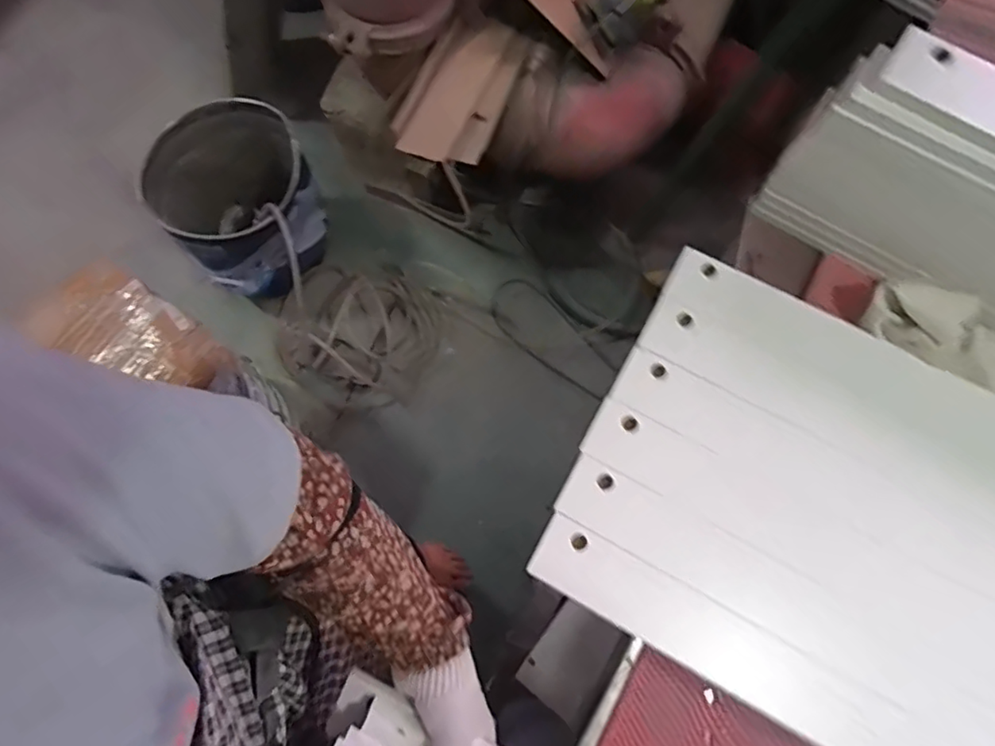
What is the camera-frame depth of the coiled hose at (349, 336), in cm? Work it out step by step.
Edge pixels: (275, 337), (443, 337)
Physical size across the view ≈ 38.5 cm
Size in the image = 443 − 275 = 168 px
Focal length ≈ 590 px
Distance = focal length × physical size ÷ size in the image = 590 × 38.5 ÷ 168 = 135.2 cm
